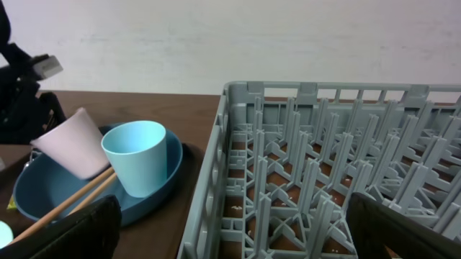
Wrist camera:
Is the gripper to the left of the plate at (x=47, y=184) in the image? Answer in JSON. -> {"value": false}
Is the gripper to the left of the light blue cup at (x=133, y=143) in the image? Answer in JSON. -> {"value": false}
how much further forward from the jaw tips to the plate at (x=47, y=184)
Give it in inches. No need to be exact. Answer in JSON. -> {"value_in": 7}
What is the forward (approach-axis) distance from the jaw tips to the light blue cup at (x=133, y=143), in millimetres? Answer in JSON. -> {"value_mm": 206}
